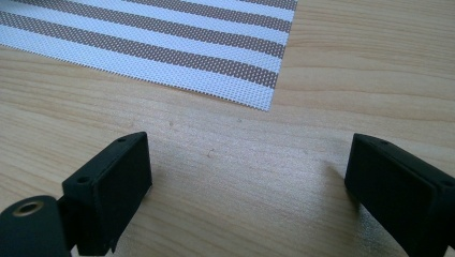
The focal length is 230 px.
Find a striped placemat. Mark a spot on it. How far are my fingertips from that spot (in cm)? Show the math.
Where the fingertips would meet: pixel (245, 142), depth ~ 11.2 cm
Striped placemat: pixel (200, 45), depth ~ 13.9 cm
Forward = object depth - fingertip depth = 13.9 - 11.2 = 2.7 cm
Right of the fingertips ~ -2.5 cm
Down from the fingertips ~ -5.6 cm
Straight-line distance = sqrt(forward**2 + right**2 + down**2) = sqrt(2.7**2 + (-2.5)**2 + (-5.6)**2) = 6.7 cm
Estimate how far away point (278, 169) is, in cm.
10.2
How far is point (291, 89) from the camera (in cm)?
12.3
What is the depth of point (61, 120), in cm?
11.5
